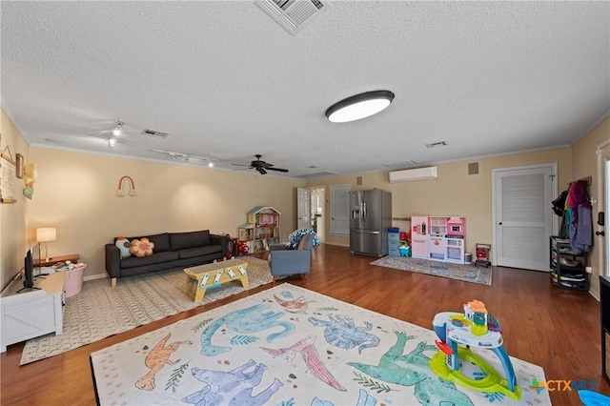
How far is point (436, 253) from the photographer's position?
5555 millimetres

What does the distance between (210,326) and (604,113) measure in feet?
17.9

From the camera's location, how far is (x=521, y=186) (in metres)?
4.76

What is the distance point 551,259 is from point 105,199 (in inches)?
339

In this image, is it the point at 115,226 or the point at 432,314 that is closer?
the point at 432,314

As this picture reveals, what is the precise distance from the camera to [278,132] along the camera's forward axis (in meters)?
3.45

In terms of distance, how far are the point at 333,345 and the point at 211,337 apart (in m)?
1.28

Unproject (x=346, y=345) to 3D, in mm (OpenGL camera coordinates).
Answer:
(414, -1422, -2229)

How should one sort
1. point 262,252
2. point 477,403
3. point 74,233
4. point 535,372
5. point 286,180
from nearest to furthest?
point 477,403 < point 535,372 < point 74,233 < point 262,252 < point 286,180

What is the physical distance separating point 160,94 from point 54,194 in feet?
11.9

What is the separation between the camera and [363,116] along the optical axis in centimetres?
257

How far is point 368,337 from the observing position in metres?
2.35

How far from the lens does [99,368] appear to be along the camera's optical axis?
6.33ft

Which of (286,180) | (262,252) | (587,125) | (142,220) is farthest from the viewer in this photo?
(286,180)

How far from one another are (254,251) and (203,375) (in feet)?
16.8

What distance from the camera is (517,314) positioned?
2.78m

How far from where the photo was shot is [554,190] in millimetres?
4422

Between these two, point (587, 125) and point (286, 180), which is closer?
point (587, 125)

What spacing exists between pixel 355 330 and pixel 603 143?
12.9 ft

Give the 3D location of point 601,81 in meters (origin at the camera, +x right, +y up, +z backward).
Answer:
(2.74, 1.12, -2.06)

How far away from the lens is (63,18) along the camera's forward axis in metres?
1.33

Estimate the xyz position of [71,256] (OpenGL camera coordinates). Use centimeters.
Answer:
(-415, -95, -396)

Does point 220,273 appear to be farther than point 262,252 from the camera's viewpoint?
No
